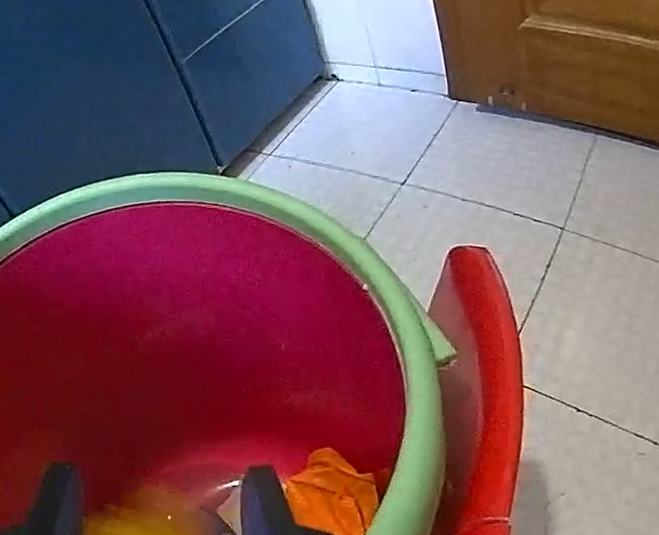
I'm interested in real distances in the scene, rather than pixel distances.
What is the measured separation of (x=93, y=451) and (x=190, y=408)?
7.0cm

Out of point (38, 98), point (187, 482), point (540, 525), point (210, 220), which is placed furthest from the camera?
point (38, 98)

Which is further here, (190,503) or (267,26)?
(267,26)

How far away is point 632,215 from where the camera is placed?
3.013ft

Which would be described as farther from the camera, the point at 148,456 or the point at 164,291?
the point at 148,456

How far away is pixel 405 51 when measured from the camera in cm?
121.0

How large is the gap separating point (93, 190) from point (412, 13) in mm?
1013

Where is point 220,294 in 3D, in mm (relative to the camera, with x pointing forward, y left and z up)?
(311, 57, -14)

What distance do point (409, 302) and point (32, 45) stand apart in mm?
736

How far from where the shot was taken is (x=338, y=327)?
0.28 meters

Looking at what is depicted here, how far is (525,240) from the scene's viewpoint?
3.041ft

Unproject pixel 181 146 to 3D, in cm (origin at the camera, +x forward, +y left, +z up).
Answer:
(101.7, 25.2, 21.4)

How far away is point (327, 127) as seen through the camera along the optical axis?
1.23 m

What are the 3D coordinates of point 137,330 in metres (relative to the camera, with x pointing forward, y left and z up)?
(0.325, 0.107, -0.035)

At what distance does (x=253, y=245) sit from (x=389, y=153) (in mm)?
890

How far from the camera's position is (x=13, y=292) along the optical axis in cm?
27.5

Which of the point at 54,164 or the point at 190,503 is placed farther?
the point at 54,164

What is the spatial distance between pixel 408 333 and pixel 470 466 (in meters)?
0.06

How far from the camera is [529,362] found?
0.78 m

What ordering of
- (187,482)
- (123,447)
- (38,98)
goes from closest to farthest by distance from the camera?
(123,447) → (187,482) → (38,98)

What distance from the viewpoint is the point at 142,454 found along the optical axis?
38.9 cm

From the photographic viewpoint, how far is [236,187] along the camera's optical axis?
10.64 inches

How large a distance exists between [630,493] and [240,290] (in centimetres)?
58.8
